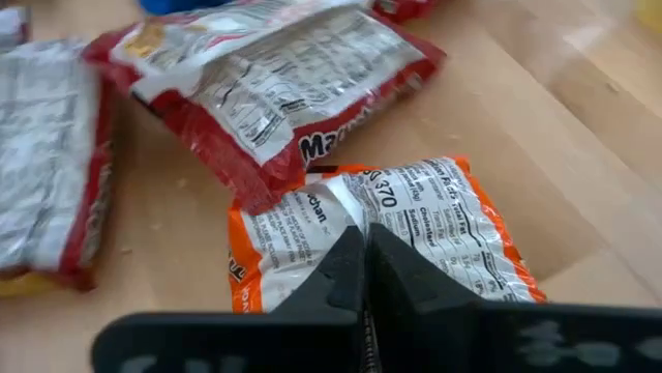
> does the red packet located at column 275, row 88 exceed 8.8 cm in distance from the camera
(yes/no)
Yes
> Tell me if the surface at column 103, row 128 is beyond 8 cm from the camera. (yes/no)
Yes
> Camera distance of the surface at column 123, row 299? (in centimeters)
Measured from the camera, the surface at column 123, row 299 is 13.3 cm away.
